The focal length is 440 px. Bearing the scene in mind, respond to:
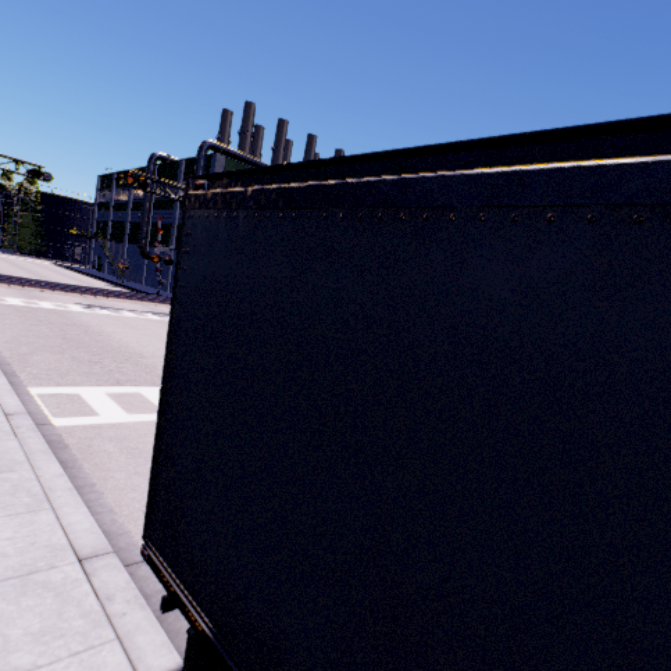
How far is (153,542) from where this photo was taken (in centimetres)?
336

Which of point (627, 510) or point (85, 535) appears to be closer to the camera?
point (627, 510)

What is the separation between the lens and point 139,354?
17.1 m

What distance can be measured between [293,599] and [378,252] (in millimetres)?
1689

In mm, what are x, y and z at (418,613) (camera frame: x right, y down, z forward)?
(310, 1033, 1556)

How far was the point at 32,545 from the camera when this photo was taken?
4.89 m

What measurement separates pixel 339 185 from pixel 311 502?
1.46m

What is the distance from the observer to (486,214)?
4.91 feet

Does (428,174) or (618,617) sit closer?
(618,617)

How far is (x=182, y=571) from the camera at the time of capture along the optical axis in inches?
117

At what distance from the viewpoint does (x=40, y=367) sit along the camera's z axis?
1312 centimetres

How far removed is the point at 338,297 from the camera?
6.64 feet

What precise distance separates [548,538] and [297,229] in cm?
174

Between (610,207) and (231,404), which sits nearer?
(610,207)

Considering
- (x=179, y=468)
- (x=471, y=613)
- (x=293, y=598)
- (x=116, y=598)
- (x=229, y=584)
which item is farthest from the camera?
(x=116, y=598)

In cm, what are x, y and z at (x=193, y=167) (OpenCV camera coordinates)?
(-1514, -1806, 5149)

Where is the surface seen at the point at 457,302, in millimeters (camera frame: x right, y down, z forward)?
(435, -115, 1552)

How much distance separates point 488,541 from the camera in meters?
1.38

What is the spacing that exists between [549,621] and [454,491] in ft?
1.53

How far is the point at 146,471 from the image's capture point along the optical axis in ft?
25.0

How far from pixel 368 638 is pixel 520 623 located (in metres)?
0.72

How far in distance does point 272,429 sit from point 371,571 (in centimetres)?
88

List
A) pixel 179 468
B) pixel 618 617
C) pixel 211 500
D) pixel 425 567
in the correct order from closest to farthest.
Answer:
1. pixel 618 617
2. pixel 425 567
3. pixel 211 500
4. pixel 179 468
